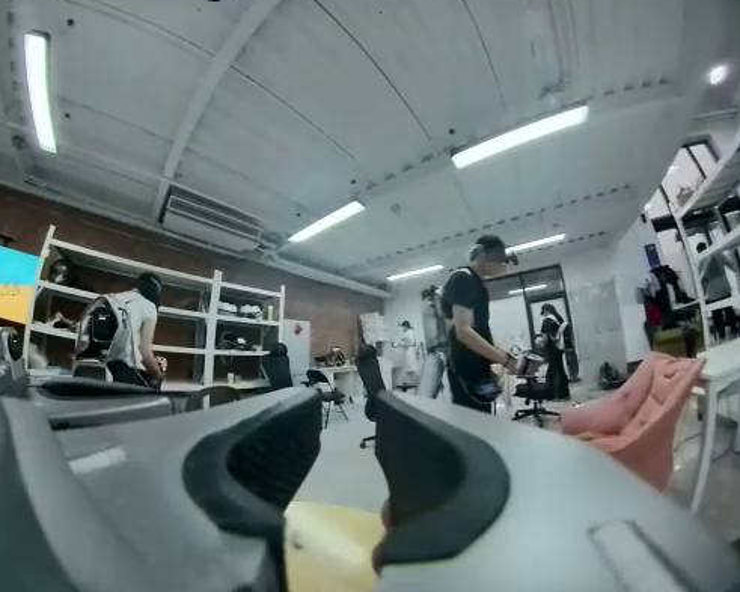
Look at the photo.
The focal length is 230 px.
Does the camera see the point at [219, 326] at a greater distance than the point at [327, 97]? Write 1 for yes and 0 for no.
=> 1
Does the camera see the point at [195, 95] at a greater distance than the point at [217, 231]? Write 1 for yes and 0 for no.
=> 0
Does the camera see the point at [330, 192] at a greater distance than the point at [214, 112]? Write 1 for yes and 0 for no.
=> 1
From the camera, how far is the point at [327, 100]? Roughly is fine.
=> 4 feet.
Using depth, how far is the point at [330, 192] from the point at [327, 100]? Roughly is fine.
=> 4 feet.
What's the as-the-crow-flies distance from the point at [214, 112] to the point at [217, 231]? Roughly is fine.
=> 5 feet.
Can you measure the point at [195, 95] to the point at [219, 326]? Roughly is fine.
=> 9 feet.
